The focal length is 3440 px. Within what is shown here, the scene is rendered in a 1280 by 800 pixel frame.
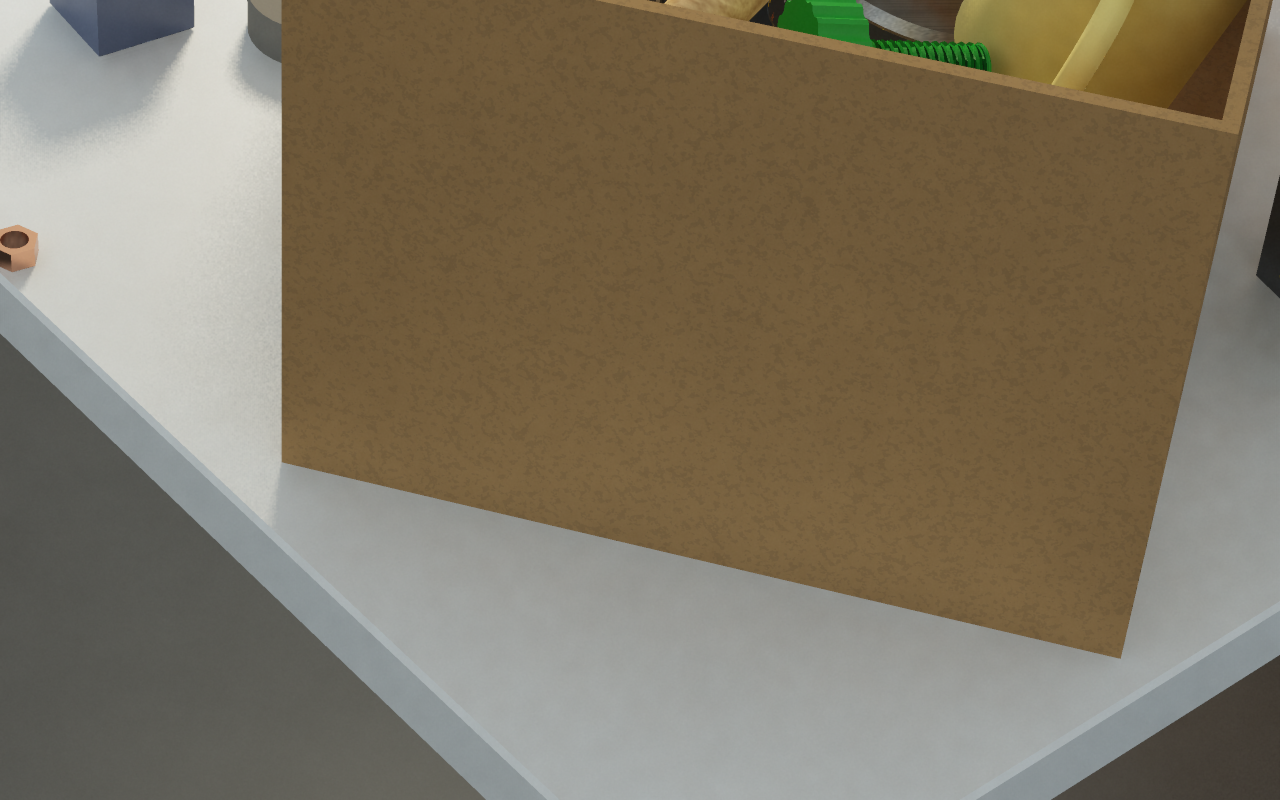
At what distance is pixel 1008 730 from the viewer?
113.6 cm

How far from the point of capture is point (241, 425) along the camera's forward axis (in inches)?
48.21

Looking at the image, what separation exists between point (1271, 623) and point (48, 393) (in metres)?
1.138

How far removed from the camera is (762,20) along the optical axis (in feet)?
4.334

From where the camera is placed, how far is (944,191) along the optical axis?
106.3cm

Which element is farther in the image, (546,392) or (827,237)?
(546,392)

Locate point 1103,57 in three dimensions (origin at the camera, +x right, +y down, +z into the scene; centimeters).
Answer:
(14.6, -10.8, 108.4)

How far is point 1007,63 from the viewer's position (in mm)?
1147

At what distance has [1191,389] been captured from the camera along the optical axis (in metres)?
1.276

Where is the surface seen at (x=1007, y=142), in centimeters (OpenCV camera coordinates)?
(11.2, -7.8, 104.5)

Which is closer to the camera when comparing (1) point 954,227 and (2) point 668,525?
(1) point 954,227

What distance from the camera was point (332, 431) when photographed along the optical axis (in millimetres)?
1195

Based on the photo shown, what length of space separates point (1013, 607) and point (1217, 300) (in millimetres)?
211

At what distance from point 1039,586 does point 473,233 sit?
22.4cm

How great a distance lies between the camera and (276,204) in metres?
1.323

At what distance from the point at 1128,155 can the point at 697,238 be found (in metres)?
0.145

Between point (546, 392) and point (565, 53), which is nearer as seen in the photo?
point (565, 53)
